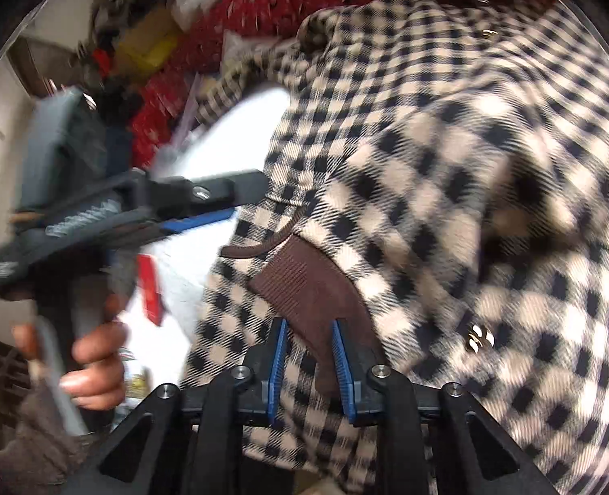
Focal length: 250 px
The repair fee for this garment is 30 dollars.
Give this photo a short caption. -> Grippers over a checked garment
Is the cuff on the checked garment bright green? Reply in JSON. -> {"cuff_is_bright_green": false, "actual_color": "dark brown"}
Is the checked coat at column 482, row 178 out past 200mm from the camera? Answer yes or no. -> no
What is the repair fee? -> The repair fee is 30 dollars.
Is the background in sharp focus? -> No, it's blurry.
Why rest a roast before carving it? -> Resting helps the meat keep its juices when it is cut.
